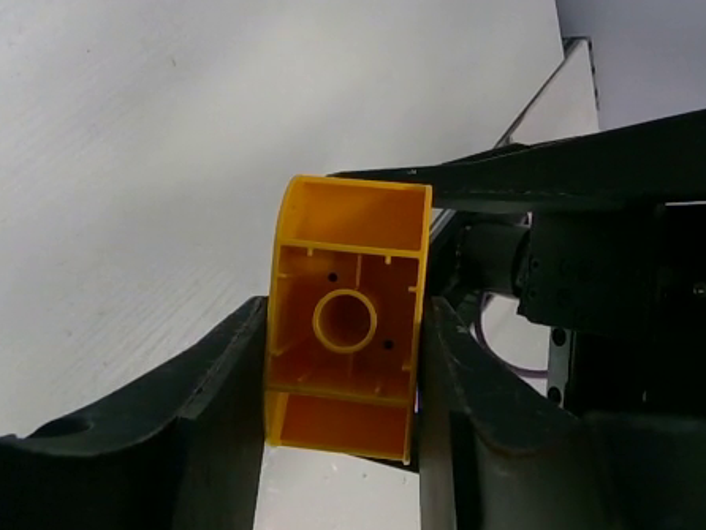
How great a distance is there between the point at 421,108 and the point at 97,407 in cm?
40.7

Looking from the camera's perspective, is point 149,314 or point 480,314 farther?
point 480,314

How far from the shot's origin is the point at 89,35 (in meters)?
0.266

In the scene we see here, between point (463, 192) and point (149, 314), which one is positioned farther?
point (149, 314)

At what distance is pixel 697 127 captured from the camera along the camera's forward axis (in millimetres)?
142

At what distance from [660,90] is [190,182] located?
54.5 cm

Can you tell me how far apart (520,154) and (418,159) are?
311 mm

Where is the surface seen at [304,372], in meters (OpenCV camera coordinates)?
(-0.010, 0.023, 0.136)

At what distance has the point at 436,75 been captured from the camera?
0.464 metres

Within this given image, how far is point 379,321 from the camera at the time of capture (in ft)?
0.447

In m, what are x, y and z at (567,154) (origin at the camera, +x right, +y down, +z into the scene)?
(0.055, -0.028, 0.157)

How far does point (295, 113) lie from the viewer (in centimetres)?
36.5

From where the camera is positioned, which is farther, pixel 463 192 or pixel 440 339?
pixel 463 192

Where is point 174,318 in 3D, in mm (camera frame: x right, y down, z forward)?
(-95, 28, 332)

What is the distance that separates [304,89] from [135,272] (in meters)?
0.147

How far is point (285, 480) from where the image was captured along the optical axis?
1.397 feet

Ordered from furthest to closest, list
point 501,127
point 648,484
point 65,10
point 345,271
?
point 501,127 → point 65,10 → point 345,271 → point 648,484

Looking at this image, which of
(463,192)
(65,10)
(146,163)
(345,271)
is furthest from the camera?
(146,163)

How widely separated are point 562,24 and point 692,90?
15.1 cm

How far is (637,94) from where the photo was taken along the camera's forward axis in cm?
66.5

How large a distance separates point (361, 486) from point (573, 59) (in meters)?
0.474

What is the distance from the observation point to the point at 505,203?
0.167 meters

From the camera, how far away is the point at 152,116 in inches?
11.70
